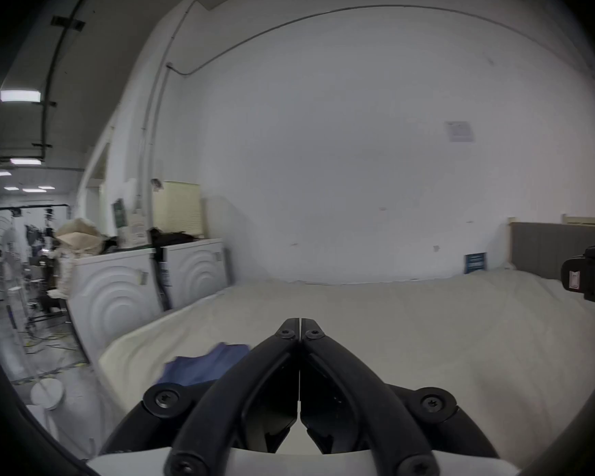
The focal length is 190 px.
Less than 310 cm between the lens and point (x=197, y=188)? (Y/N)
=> Y.
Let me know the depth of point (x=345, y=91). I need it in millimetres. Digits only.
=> 1146
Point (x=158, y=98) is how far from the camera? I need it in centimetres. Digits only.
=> 150.8
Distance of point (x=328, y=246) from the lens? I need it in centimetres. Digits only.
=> 131.0
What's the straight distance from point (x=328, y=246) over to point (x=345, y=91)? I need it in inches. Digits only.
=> 46.0
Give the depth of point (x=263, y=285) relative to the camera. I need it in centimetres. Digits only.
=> 125.6
